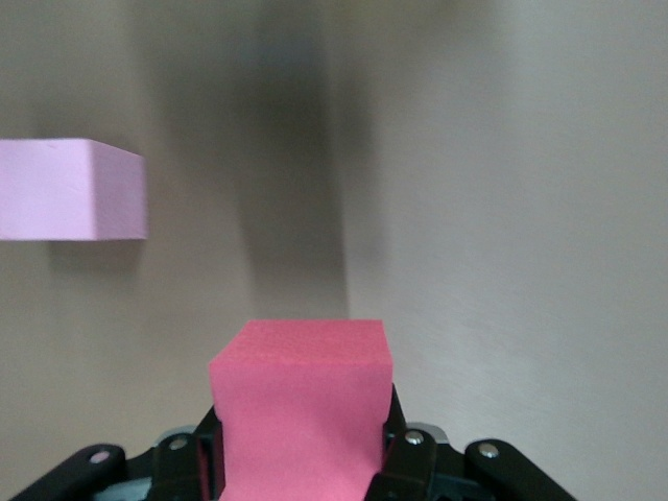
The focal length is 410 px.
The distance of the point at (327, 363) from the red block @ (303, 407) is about 1.6 cm.
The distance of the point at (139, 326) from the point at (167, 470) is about 22.5 cm.
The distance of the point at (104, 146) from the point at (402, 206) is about 19.1 cm.
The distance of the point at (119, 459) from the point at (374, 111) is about 23.8 cm.
